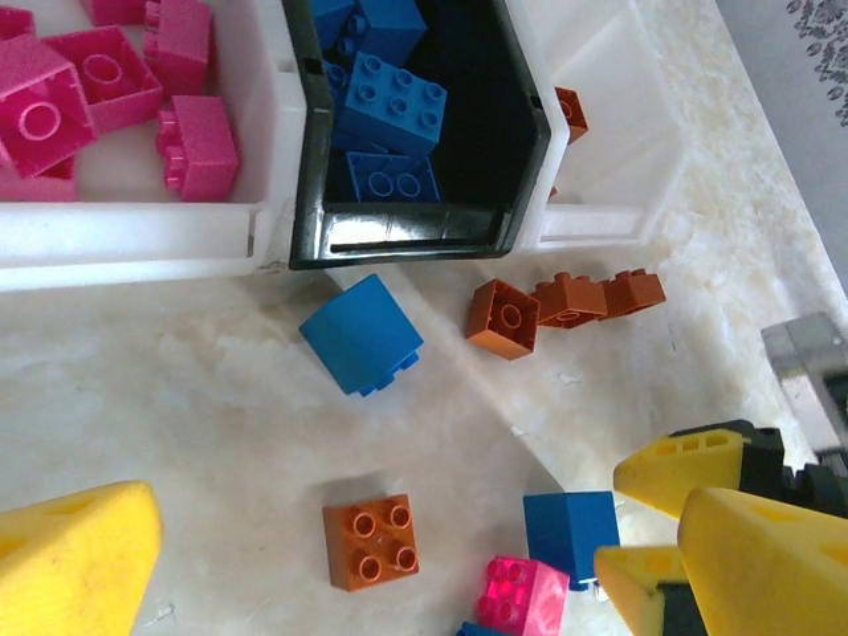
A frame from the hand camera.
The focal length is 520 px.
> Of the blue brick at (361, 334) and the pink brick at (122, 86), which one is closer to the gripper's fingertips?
blue brick
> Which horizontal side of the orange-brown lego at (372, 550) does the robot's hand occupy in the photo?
right
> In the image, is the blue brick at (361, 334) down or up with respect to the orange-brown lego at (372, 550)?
up
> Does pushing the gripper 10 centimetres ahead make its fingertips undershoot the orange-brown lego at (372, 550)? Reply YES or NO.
NO
